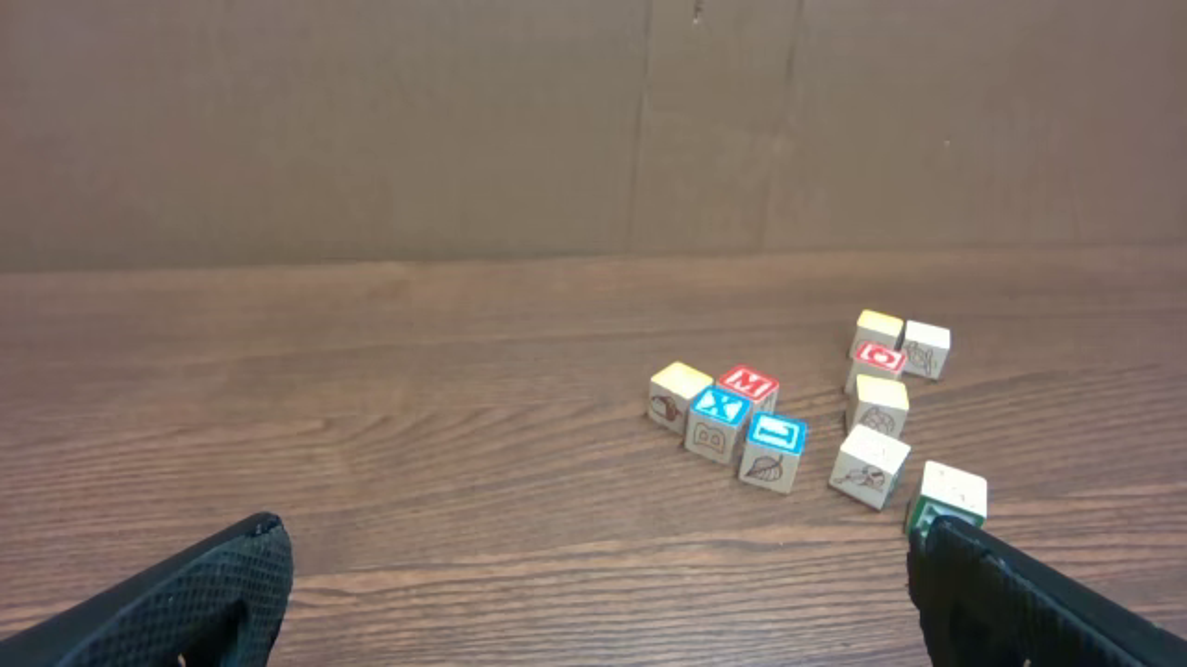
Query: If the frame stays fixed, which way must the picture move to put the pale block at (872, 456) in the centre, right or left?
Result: left
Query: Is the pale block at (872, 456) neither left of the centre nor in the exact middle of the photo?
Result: yes
